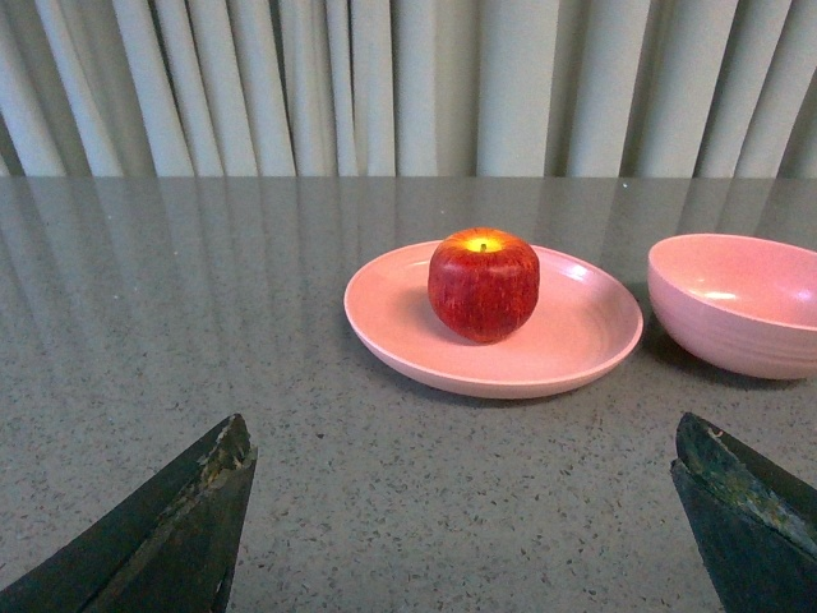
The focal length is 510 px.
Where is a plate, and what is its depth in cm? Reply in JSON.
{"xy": [573, 346], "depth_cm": 33.1}
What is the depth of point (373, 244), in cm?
50.0
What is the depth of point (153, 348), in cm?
33.7
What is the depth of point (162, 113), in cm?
65.4
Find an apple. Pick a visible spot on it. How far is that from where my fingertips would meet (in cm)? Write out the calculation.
Where the fingertips would meet: at (452, 421), depth ~ 10.2 cm
Apple: at (484, 285), depth ~ 29.8 cm
Forward = object depth - fingertip depth = 29.8 - 10.2 = 19.6 cm
Right of the fingertips ~ 3.6 cm
Down from the fingertips ~ -3.8 cm
Total distance = sqrt(forward**2 + right**2 + down**2) = sqrt(19.6**2 + 3.6**2 + (-3.8)**2) = 20.3 cm
